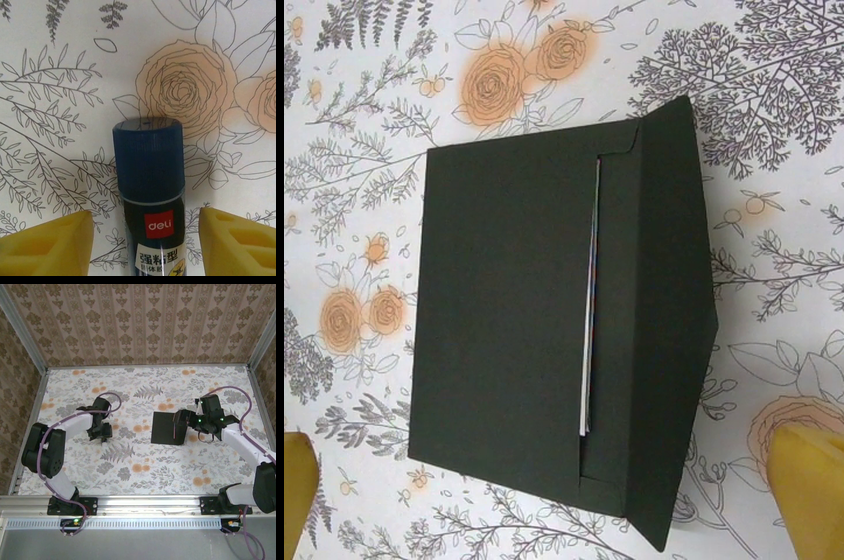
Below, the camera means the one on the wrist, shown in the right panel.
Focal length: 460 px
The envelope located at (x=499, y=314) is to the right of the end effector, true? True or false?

False

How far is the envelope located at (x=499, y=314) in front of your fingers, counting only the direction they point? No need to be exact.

The envelope located at (x=499, y=314): 0.13 meters.

